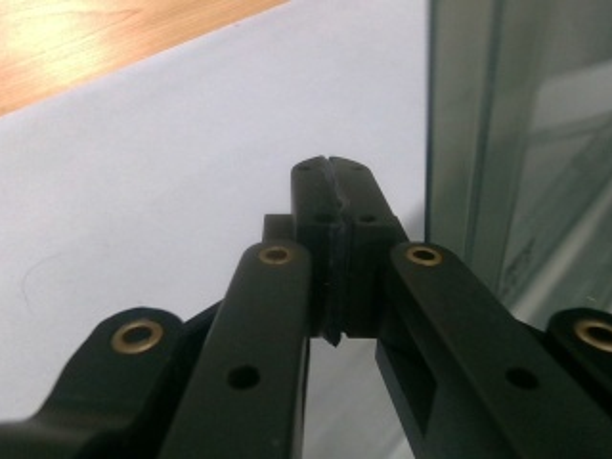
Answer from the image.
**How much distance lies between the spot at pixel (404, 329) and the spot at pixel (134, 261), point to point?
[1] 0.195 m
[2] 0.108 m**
2

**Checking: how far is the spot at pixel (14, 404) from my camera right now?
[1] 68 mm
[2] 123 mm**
2

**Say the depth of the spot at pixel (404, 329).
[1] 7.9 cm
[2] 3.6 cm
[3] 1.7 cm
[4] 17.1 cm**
1

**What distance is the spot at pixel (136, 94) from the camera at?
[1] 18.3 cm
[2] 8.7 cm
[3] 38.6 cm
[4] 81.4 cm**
1

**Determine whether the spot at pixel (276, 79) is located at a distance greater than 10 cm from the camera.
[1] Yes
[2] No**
1

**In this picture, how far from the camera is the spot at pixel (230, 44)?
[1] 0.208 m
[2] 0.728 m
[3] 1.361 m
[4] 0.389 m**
1

